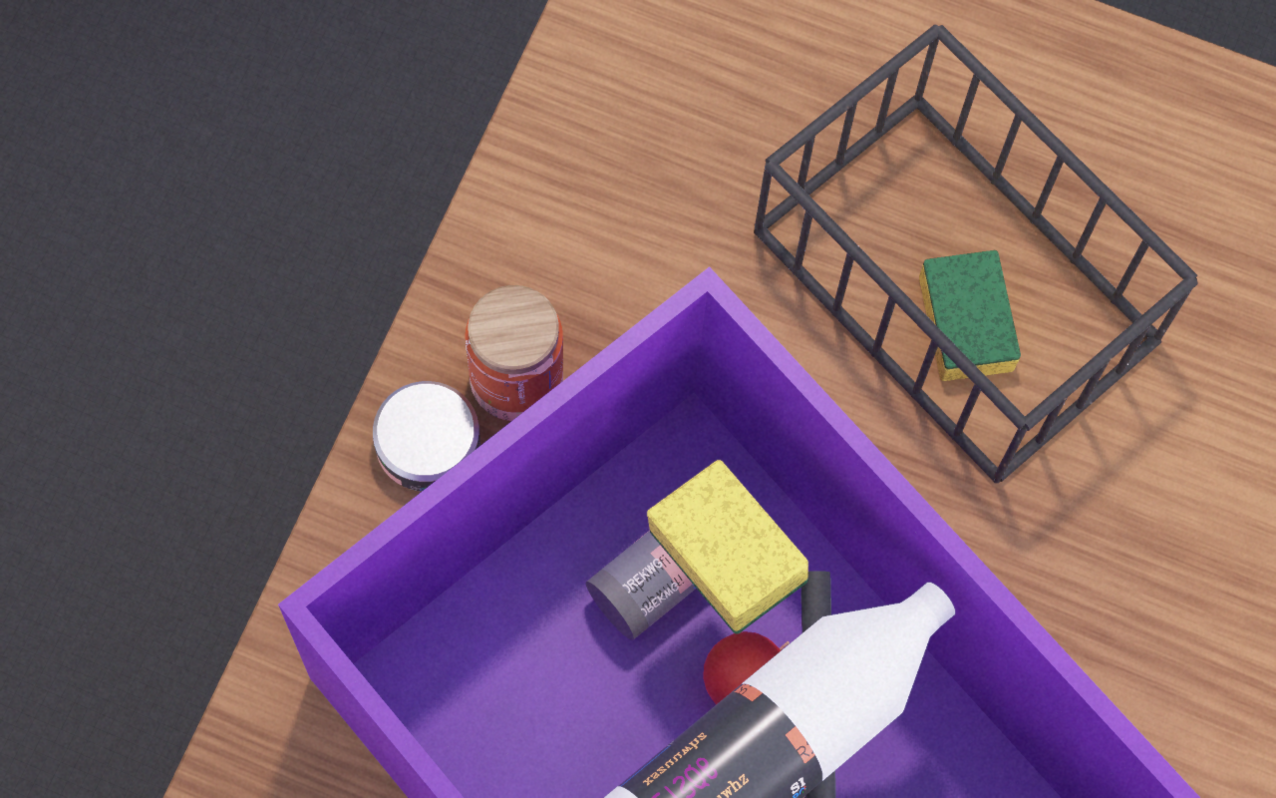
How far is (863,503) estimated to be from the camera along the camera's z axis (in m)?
1.82

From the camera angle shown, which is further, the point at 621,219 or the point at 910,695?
the point at 621,219

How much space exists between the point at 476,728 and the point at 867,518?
34.8cm

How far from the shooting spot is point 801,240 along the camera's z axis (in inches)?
77.86

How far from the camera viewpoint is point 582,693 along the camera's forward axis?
75.42 inches

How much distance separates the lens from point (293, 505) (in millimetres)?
2897

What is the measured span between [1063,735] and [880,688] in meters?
0.18

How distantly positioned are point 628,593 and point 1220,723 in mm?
479

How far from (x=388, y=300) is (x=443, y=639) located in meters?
1.12

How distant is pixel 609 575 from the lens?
189.5 cm

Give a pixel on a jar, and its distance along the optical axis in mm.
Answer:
(513, 350), 1888 mm

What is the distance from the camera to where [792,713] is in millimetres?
1681

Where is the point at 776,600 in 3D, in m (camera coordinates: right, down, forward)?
(0.100, 0.146, 1.773)

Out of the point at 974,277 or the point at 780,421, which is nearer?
the point at 780,421

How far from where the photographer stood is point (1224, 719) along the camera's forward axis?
192.4 centimetres

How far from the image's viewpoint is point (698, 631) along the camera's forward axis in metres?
1.94

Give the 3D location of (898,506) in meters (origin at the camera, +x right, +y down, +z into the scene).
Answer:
(0.188, 0.077, 1.760)

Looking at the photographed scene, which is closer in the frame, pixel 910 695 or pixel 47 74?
pixel 910 695
